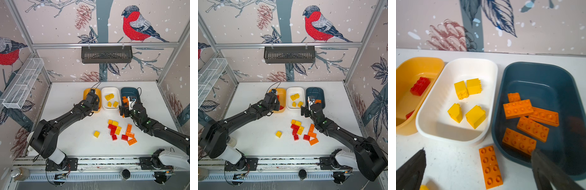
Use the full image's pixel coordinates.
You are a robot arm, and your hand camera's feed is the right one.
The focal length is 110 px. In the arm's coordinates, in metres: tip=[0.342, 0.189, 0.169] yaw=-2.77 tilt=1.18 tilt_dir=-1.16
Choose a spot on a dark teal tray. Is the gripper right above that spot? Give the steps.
Dark teal tray: at (557, 82)
Where the gripper would land: (486, 175)
Error right in the picture ≈ 0.205 m
Error up in the picture ≈ 0.194 m
Picture right, in the arm's axes = (cos(yaw), sin(yaw)) = (cos(-2.77), sin(-2.77)) = (-0.932, -0.363)
Picture up, in the arm's axes = (-sin(yaw), cos(yaw)) = (0.363, -0.932)
Move = error right × picture right + error up × picture up = 0.205 × (-0.932, -0.363) + 0.194 × (0.363, -0.932) = (-0.121, -0.255) m
Target = tip + move = (0.342, 0.189) + (-0.121, -0.255) = (0.221, -0.066) m
Length of the move = √((-0.121)² + (-0.255)²) = 0.282 m
Lined up (within 0.02 m)? 0.282 ≥ 0.02, so no
